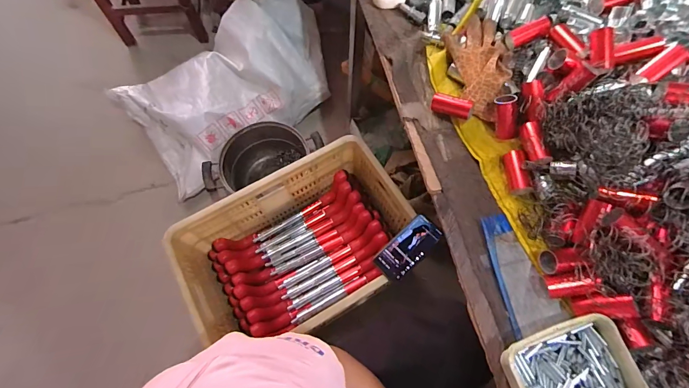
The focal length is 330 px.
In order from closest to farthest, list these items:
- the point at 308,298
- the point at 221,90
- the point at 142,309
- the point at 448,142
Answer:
the point at 448,142
the point at 308,298
the point at 221,90
the point at 142,309

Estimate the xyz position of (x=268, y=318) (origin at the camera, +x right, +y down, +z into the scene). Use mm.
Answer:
(-196, 323, 860)

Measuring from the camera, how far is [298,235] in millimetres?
975

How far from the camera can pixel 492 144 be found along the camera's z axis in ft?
1.69

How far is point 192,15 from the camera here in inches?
51.58

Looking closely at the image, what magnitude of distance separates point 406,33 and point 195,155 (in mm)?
787

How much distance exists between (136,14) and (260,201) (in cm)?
113.8

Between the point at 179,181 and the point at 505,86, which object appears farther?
the point at 179,181

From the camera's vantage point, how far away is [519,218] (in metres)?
0.47

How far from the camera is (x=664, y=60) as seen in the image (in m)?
0.47

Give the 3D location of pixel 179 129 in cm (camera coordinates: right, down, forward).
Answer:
(-53.9, -21.0, 108.8)

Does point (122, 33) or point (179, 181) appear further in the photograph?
point (122, 33)

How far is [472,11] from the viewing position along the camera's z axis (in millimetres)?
606

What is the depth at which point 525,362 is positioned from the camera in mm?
393

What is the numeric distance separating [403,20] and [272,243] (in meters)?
0.66

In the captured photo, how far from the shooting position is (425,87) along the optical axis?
56.7 cm

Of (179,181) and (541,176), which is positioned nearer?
(541,176)

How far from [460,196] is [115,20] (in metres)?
1.49

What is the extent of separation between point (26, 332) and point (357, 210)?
51.60 inches

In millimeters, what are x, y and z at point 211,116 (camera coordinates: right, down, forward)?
(-424, -245, 1058)

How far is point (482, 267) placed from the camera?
0.45m

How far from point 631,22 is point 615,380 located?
0.54 m

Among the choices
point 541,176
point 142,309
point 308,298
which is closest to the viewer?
point 541,176
